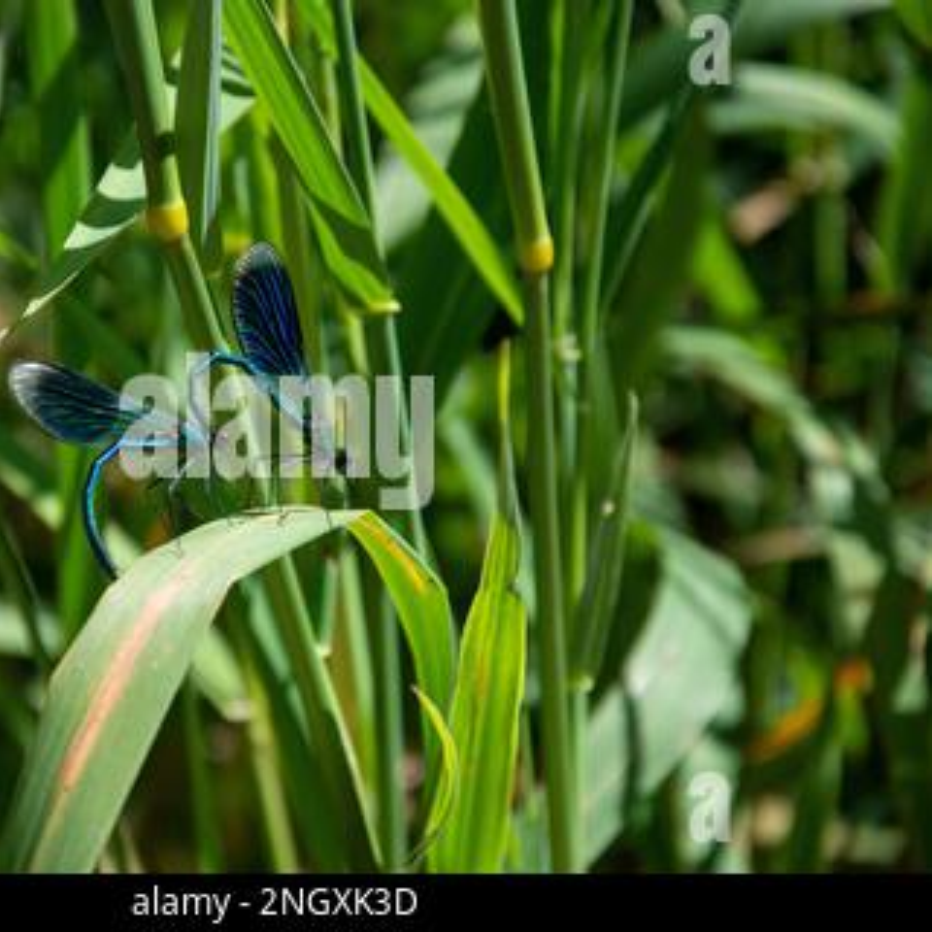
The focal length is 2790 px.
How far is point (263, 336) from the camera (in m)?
0.538
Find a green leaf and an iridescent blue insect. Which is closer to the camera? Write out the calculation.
Green leaf: pixel (158, 659), depth: about 48.7 cm
Iridescent blue insect: pixel (269, 342), depth: about 53.9 cm
Comparison: 48.7 < 53.9
Closer to the camera: green leaf
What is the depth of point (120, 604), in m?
0.496
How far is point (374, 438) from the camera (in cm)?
57.8
